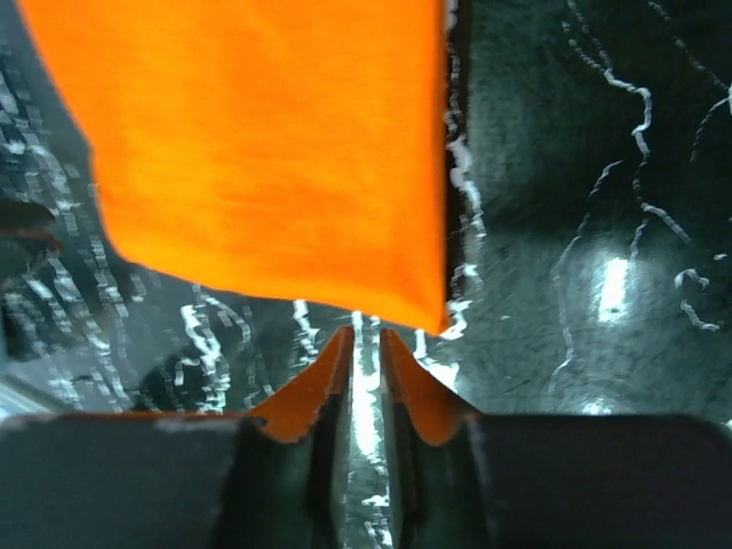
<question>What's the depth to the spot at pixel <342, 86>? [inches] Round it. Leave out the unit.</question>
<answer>6</answer>
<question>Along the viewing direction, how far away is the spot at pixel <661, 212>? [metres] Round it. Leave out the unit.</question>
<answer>0.14</answer>
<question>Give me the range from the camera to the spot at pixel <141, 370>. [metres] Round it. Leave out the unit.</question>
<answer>0.38</answer>
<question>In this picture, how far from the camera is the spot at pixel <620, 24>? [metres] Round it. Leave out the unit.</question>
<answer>0.12</answer>
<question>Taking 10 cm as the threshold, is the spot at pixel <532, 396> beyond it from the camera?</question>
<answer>yes</answer>
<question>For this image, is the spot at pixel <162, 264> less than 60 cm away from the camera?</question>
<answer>yes</answer>
